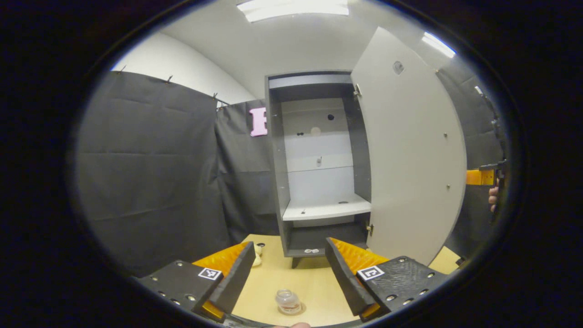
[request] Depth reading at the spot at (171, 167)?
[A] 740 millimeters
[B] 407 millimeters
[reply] A
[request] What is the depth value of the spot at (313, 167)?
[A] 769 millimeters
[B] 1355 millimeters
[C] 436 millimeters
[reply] A
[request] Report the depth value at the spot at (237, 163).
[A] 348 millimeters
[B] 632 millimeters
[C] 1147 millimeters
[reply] C
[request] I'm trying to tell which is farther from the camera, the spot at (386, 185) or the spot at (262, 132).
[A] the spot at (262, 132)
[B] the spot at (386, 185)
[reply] A
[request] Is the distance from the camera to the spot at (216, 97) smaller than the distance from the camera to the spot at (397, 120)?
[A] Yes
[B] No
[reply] B
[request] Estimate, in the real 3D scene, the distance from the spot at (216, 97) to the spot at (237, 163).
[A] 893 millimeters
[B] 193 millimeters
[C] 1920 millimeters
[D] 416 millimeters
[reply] A
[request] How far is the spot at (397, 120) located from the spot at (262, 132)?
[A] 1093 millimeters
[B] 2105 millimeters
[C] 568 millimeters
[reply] A
